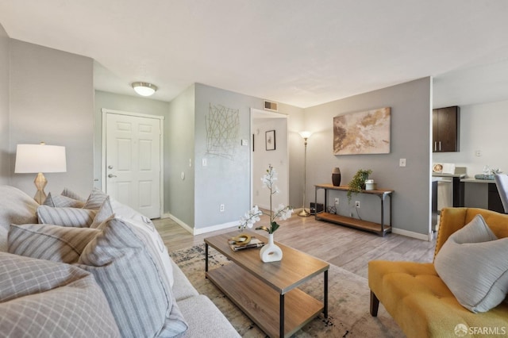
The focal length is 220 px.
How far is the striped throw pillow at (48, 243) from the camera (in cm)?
72.9
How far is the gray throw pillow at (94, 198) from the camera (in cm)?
132.7
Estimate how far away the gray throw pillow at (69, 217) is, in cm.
99.9
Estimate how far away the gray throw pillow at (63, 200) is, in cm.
125.8
